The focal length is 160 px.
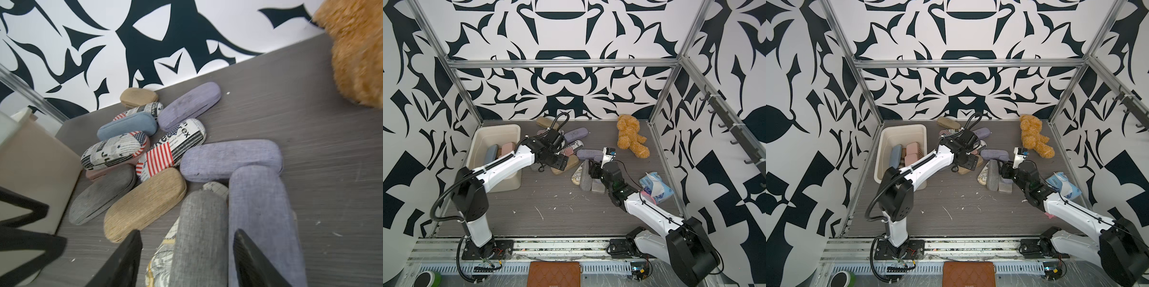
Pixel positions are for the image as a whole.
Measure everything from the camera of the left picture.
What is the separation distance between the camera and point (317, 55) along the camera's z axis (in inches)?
13.39

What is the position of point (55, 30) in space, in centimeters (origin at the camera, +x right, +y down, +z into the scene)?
(-39.8, -30.9, 46.5)

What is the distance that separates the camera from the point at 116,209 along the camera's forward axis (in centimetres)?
27.3

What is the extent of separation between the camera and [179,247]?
166mm

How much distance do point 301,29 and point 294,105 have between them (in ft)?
0.741

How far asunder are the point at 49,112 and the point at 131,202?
69.9 centimetres

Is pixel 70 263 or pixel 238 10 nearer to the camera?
pixel 70 263

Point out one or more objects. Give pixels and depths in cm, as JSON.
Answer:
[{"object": "lilac case", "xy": [261, 218], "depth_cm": 15.8}, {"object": "upright grey case", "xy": [199, 238], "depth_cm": 16.7}, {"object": "map-print case", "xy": [162, 258], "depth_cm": 20.3}]

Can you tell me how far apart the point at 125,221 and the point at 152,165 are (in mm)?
96

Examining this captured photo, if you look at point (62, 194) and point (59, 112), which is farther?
point (59, 112)

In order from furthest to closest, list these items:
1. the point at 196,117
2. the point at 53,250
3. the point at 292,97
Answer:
the point at 196,117 > the point at 292,97 > the point at 53,250

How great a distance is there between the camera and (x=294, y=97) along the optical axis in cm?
30.4

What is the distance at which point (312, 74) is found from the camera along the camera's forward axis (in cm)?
31.6

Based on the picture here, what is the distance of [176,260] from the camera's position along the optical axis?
0.528 feet

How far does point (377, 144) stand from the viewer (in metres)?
0.212

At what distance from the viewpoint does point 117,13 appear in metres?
0.418

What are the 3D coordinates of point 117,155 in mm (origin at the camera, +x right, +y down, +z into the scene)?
(-145, 22, 312)

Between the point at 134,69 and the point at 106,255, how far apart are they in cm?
47.9
